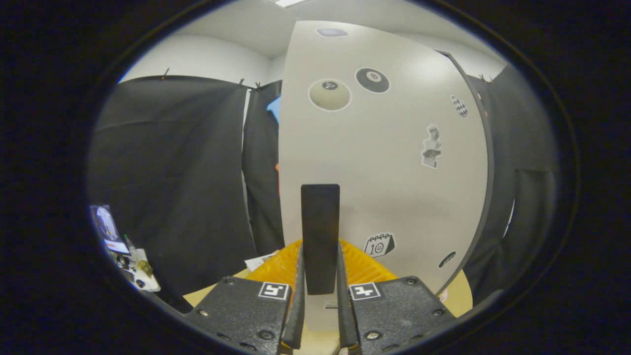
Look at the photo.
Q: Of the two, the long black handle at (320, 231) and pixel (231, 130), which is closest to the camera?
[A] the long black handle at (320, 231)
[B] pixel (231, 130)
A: [A] the long black handle at (320, 231)
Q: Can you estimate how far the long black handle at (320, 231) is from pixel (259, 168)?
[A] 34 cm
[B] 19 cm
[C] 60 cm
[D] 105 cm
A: [D] 105 cm
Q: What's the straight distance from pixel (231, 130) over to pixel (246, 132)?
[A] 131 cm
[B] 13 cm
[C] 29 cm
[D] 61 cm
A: [B] 13 cm
